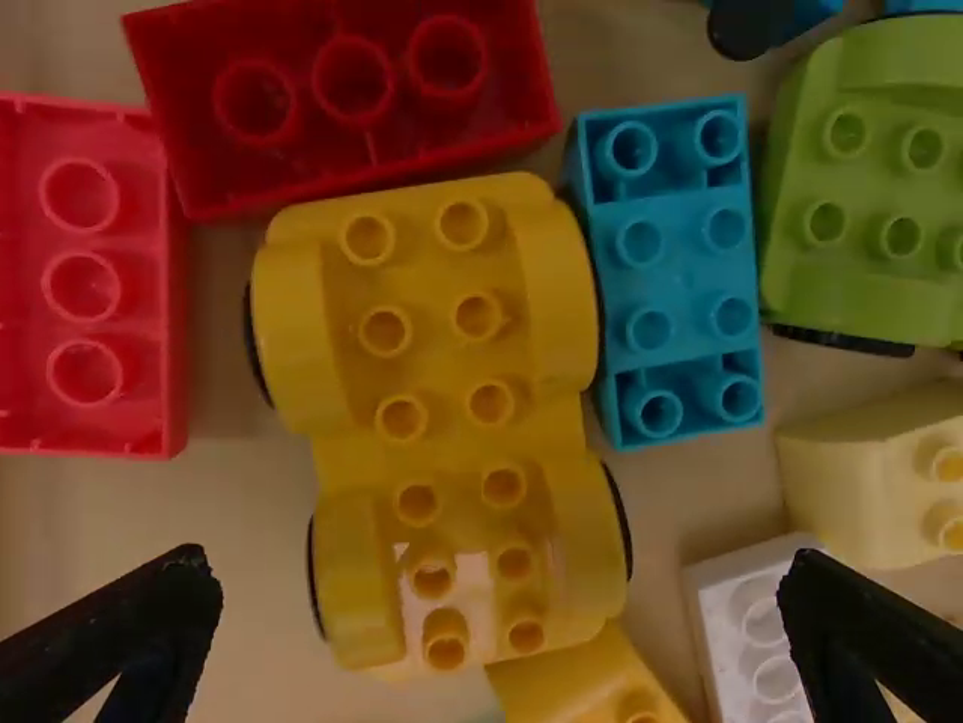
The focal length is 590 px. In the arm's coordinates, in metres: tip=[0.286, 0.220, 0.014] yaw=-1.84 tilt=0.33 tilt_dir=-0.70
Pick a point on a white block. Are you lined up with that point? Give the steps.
White block: pixel (750, 677)
Going straight down, the gripper lands at: (483, 531)
Gap right in the picture ≈ 0.065 m
Gap up in the picture ≈ -0.046 m
Picture right, in the arm's axes = (cos(yaw), sin(yaw)) = (cos(-1.84), sin(-1.84)) = (-0.266, -0.964)
Picture up, in the arm's axes = (-sin(yaw), cos(yaw)) = (0.964, -0.266)
Move = gap right * picture right + gap up * picture up = 0.065 * (-0.266, -0.964) + (-0.046) * (0.964, -0.266) = (-0.062, -0.050) m
New position = tip + move = (0.286, 0.220) + (-0.062, -0.050) = (0.224, 0.170) m
Distance to move = sqrt((-0.062)^2 + (-0.050)^2) = 0.080 m
Lined up (within 0.02 m)? 0.080 >= 0.02, so no
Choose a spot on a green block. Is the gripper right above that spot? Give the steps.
Green block: pixel (861, 210)
Going straight down, the gripper lands at: (483, 531)
Gap right in the picture ≈ 0.073 m
Gap up in the picture ≈ 0.061 m
Picture right, in the arm's axes = (cos(yaw), sin(yaw)) = (cos(-1.84), sin(-1.84)) = (-0.266, -0.964)
Picture up, in the arm's axes = (-sin(yaw), cos(yaw)) = (0.964, -0.266)
Move = gap right * picture right + gap up * picture up = 0.073 * (-0.266, -0.964) + 0.061 * (0.964, -0.266) = (0.039, -0.087) m
New position = tip + move = (0.286, 0.220) + (0.039, -0.087) = (0.325, 0.133) m
Distance to move = sqrt(0.039^2 + (-0.087)^2) = 0.095 m
Lined up (within 0.02 m)? 0.095 >= 0.02, so no
